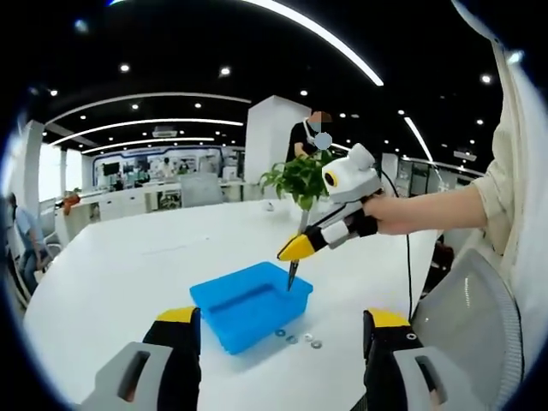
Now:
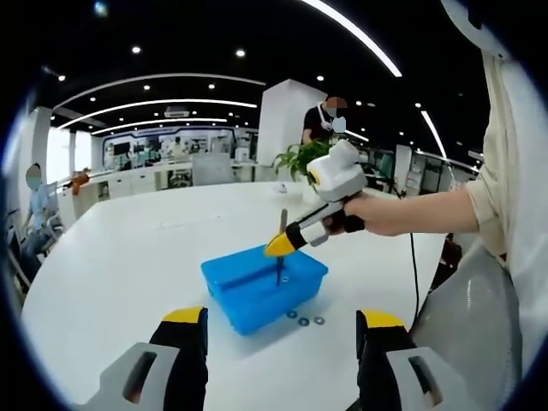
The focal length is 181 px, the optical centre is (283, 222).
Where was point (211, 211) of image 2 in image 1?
[199, 233]
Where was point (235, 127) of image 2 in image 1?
[223, 145]
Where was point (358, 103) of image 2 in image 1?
[342, 115]
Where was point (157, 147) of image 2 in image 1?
[146, 168]
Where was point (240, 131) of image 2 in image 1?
[227, 150]
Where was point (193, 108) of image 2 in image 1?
[180, 127]
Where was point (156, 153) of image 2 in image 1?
[145, 174]
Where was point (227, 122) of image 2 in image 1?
[214, 141]
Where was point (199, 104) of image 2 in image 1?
[186, 123]
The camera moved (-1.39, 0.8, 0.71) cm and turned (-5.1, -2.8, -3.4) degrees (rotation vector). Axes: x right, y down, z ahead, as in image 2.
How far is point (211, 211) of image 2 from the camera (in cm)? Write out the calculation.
In image 1: (199, 233)
Lens distortion: too large to triangulate
Estimated depth ≈ 63.0 cm
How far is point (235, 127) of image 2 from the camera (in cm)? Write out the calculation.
In image 1: (223, 145)
Lens distortion: too large to triangulate
Estimated depth ≈ 461.8 cm
